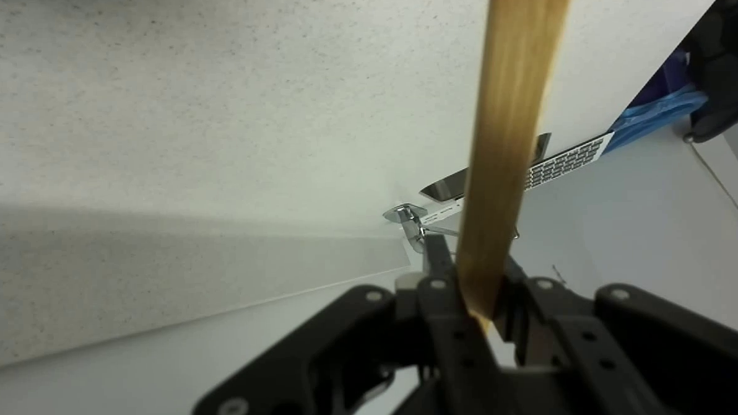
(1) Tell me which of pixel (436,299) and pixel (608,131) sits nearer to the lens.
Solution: Comparing pixel (436,299) and pixel (608,131), the smaller distance from the camera belongs to pixel (436,299).
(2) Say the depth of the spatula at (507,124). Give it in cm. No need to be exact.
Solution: The distance between the lens and the spatula at (507,124) is 10 cm.
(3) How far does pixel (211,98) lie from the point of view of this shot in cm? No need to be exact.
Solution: Pixel (211,98) sits 29 cm from the camera.
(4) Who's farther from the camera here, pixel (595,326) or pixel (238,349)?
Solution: Between pixel (595,326) and pixel (238,349), the one lying at greater depth is pixel (238,349).
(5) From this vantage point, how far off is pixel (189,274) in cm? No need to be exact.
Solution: Pixel (189,274) is at a depth of 51 cm.
